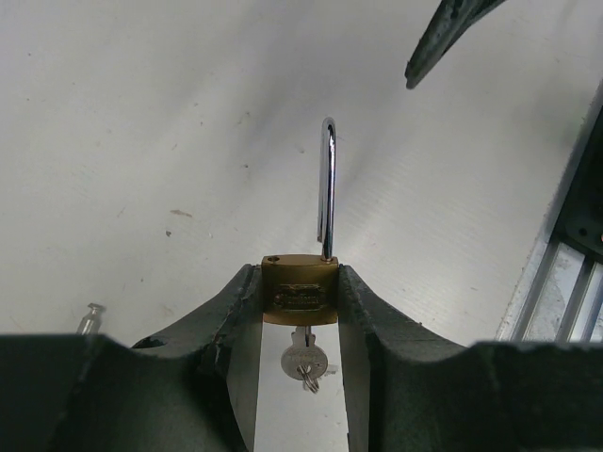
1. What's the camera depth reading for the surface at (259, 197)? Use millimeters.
265 millimetres.
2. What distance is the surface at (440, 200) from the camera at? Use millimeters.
276 millimetres.
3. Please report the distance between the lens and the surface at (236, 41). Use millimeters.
294 millimetres.
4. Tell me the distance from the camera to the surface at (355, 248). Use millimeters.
262 millimetres.
